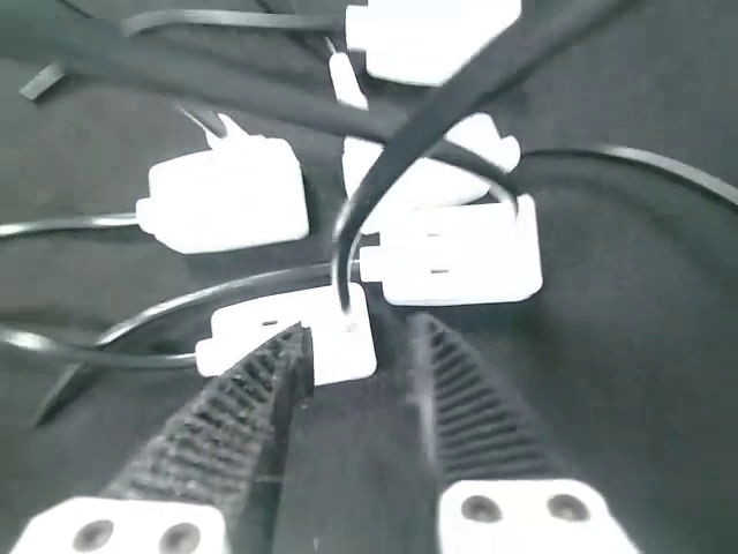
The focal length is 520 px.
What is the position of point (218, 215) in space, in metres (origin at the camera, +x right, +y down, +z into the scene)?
(-0.045, -0.017, 0.166)

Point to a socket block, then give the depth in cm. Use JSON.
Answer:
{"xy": [454, 253], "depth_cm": 15.6}

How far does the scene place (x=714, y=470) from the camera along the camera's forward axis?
0.530 ft

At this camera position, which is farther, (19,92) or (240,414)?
(19,92)

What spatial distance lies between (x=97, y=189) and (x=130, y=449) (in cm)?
9.2

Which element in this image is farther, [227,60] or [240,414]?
[227,60]

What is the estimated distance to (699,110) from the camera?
18.2 cm

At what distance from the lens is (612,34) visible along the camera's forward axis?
0.620ft

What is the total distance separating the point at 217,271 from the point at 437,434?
11.5 cm

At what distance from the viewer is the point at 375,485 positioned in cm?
16.7

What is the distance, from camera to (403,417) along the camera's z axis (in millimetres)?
170

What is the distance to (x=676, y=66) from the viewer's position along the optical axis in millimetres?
185

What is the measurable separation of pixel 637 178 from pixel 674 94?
3.4cm

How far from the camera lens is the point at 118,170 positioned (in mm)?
193

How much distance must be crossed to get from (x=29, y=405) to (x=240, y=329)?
88 mm

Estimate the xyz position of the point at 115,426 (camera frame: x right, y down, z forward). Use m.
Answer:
(-0.082, 0.053, 0.176)

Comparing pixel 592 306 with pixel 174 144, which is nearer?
pixel 592 306

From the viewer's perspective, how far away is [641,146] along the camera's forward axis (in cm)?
18.1
